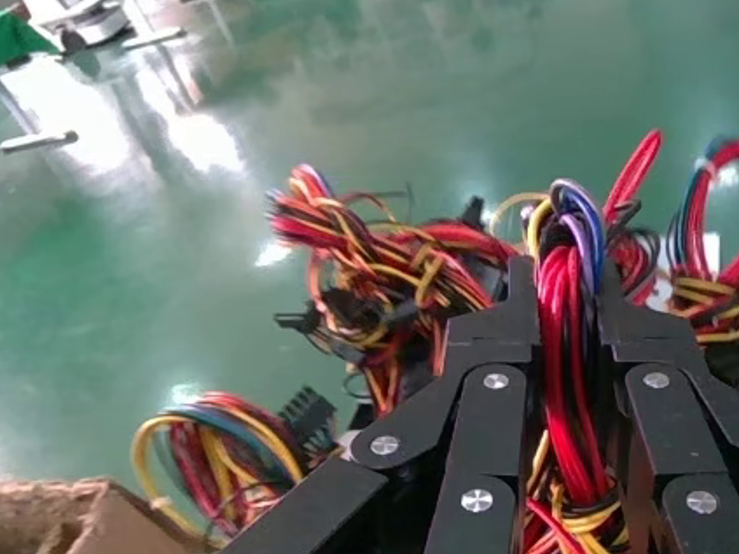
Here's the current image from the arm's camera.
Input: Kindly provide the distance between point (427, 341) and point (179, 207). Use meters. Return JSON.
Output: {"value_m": 3.12}
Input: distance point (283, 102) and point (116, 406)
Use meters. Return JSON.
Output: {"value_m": 2.05}
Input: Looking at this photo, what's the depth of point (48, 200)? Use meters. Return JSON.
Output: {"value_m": 3.97}
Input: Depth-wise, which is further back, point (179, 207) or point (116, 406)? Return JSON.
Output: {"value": "point (179, 207)"}
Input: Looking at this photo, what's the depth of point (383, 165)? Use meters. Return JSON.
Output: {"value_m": 3.24}
